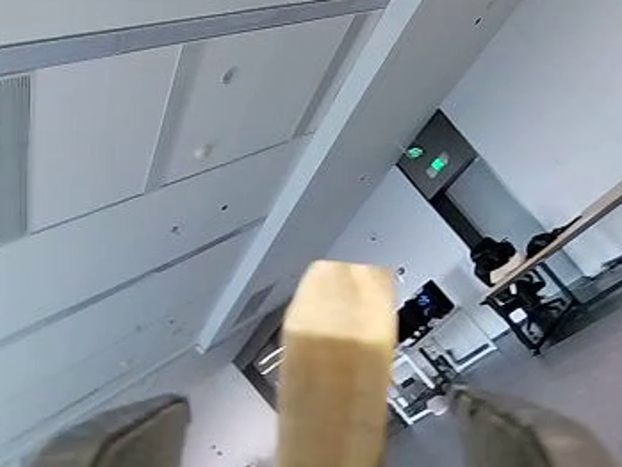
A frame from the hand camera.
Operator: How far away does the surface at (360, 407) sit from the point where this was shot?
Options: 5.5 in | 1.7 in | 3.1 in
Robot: 3.1 in
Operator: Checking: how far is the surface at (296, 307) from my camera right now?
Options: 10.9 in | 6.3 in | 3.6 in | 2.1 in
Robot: 3.6 in
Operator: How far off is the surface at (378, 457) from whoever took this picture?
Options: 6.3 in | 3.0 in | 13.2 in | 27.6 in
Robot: 3.0 in
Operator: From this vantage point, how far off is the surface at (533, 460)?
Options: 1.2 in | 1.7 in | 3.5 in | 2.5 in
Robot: 2.5 in
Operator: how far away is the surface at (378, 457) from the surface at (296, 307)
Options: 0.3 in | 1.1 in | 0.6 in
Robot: 1.1 in
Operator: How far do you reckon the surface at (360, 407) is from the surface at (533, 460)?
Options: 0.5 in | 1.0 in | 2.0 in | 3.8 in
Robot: 1.0 in
